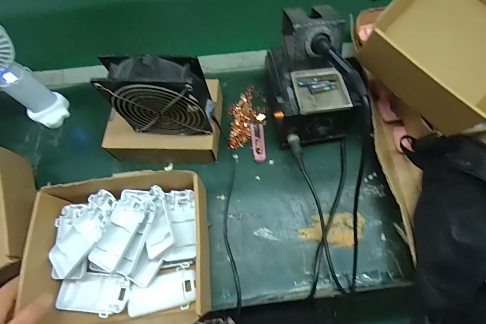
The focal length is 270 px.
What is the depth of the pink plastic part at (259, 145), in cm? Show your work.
Edges: (256, 122), (259, 163)
Real size ≈ 6.9 cm
Apparent size = √((259 - 256)² + (163 - 122)²) = 41 px
Depth = focal length × real size / apparent size = 270 × 6.9 / 41 = 45.4 cm
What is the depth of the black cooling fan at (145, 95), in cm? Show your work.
Edges: (90, 82), (207, 86)
Real size ≈ 15.4 cm
Apparent size = √((207 - 90)² + (86 - 82)²) = 117 px
Depth = focal length × real size / apparent size = 270 × 15.4 / 117 = 35.5 cm
